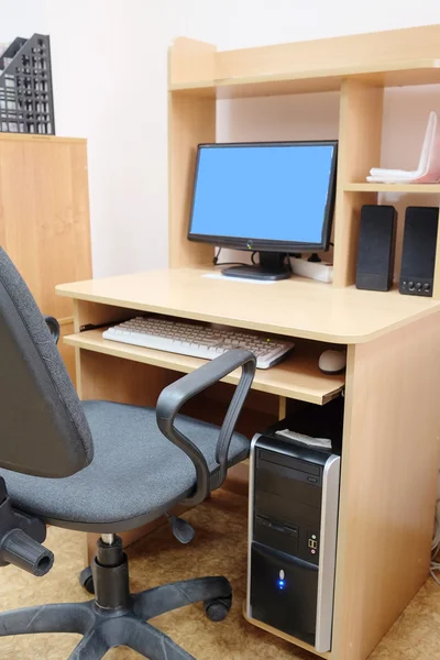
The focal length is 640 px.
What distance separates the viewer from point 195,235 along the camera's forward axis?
2.07m

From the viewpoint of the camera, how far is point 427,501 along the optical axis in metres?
1.77

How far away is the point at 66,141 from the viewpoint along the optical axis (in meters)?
2.08

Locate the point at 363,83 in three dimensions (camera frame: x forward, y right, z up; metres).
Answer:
(1.73, 0.39, 0.67)

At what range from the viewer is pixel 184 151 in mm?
2105

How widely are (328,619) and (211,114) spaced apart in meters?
1.58

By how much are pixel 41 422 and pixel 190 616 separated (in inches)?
37.4

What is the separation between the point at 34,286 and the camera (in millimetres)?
2039

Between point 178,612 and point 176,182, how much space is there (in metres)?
1.31

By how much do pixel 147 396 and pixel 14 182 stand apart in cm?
78

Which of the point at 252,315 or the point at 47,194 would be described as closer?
the point at 252,315

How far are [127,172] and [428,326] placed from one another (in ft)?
4.75

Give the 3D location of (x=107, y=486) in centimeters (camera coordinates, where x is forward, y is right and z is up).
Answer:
(123, -22, -30)

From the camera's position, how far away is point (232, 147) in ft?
6.52

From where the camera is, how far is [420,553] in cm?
179

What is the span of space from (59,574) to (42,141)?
1.32 metres

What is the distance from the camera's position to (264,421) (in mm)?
2135

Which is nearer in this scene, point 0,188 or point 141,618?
point 141,618

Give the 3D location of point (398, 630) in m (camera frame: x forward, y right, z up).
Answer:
(1.66, 0.47, -0.78)

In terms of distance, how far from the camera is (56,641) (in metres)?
1.62

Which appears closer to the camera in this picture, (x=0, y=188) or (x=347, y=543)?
(x=347, y=543)

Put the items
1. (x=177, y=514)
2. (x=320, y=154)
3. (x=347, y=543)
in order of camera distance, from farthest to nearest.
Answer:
(x=177, y=514), (x=320, y=154), (x=347, y=543)

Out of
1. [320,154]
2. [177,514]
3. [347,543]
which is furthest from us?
[177,514]
